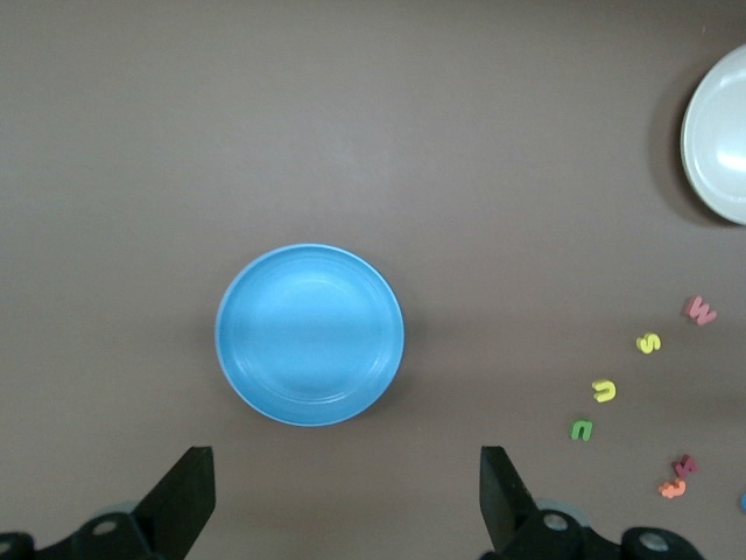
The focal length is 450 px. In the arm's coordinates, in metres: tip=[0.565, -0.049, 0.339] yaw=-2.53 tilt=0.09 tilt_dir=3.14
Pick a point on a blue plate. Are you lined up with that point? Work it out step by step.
Blue plate: at (309, 327)
Spot straight below the gripper: (345, 300)
Gap right in the image: about -0.041 m
Gap up in the image: about -0.029 m
Image right, in the arm's axes = (cos(yaw), sin(yaw)) = (cos(-2.53), sin(-2.53)) = (-0.819, -0.574)
Image up, in the arm's axes = (-sin(yaw), cos(yaw)) = (0.574, -0.819)
Move = gap right * image right + gap up * image up = -0.041 * (-0.819, -0.574) + (-0.029) * (0.574, -0.819) = (0.017, 0.047) m
New position = tip + move = (0.565, -0.049) + (0.017, 0.047) = (0.582, -0.002) m
Distance to move = sqrt(0.017^2 + 0.047^2) = 0.050 m
Lined up (within 0.02 m)? 0.050 >= 0.02, so no
